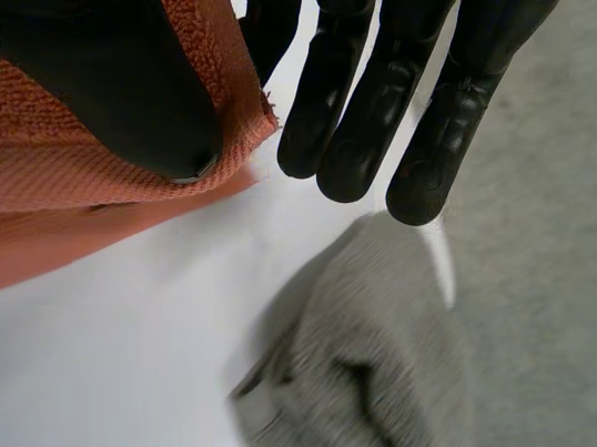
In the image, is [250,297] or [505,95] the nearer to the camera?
[250,297]

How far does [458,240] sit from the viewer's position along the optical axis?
0.613 meters

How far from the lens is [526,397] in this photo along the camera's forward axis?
0.647 meters

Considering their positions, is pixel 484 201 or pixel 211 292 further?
pixel 484 201

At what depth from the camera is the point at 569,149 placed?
0.510 meters

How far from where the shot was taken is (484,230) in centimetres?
59.1

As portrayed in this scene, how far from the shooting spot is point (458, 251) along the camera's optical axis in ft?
2.027

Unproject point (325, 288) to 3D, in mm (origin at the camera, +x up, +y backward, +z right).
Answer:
(-37, -249, 15)

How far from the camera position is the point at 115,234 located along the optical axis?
0.592 ft

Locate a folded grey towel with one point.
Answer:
(374, 394)

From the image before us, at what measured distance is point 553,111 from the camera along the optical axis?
504 mm

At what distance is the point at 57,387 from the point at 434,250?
0.483 m

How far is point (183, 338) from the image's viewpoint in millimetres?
207

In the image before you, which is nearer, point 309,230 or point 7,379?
point 7,379

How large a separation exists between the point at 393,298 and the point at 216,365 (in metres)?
0.116

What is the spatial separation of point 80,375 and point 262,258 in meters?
0.121

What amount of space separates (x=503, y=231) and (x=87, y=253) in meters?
0.539

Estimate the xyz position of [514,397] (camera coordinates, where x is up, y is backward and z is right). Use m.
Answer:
(-0.256, -0.657, 0.317)
